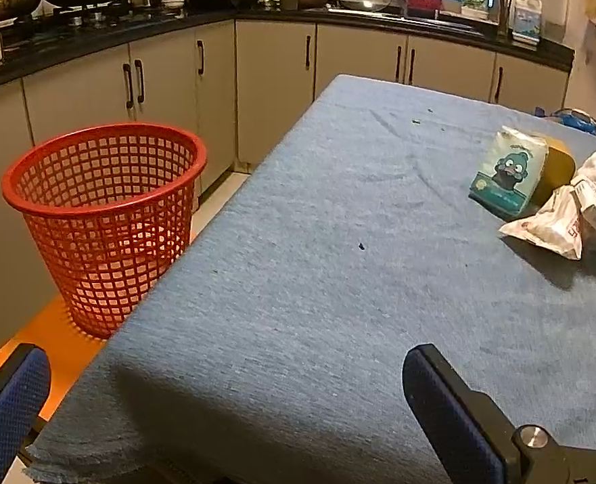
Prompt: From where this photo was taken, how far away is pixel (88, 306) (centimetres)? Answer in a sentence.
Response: It's roughly 38.6 centimetres from the lens.

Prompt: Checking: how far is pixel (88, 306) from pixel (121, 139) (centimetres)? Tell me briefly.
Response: Around 20.2 centimetres.

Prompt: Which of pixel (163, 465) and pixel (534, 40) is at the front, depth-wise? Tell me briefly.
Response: Closer: pixel (163, 465)

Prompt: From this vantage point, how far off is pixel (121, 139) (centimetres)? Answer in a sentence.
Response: The camera is 45.1 centimetres from pixel (121, 139).

